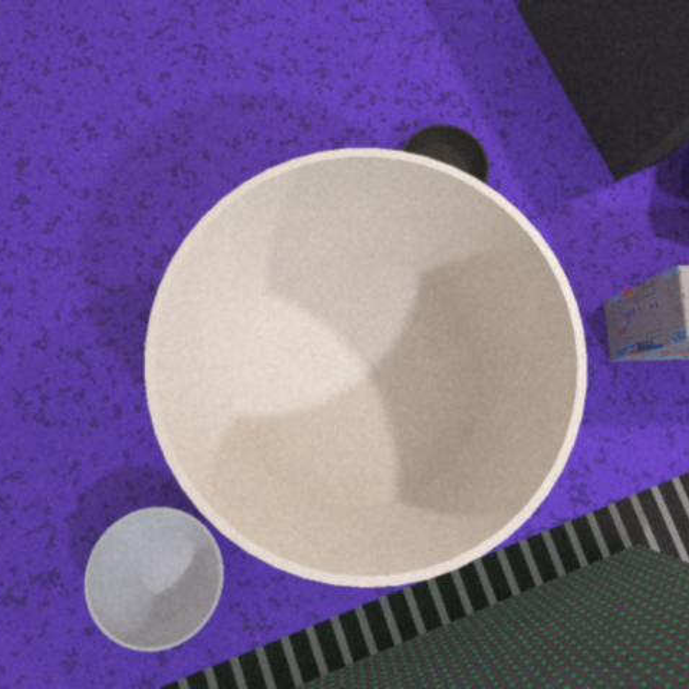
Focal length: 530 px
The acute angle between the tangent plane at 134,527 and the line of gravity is 32°.
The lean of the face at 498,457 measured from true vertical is 11°.
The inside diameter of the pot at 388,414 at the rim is 22 cm.
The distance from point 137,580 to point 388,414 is 20 cm.
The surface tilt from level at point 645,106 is 90°.
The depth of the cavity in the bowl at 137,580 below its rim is 3 cm.
